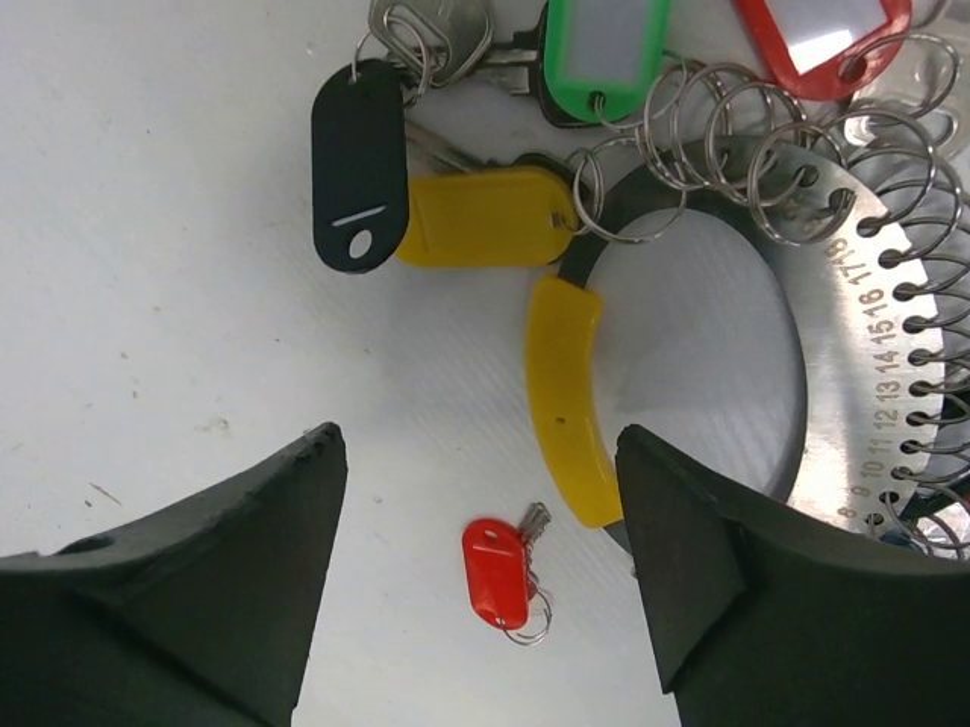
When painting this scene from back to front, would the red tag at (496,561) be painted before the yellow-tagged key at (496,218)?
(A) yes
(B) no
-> A
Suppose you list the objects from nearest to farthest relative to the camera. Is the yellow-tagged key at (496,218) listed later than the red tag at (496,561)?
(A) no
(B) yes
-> A
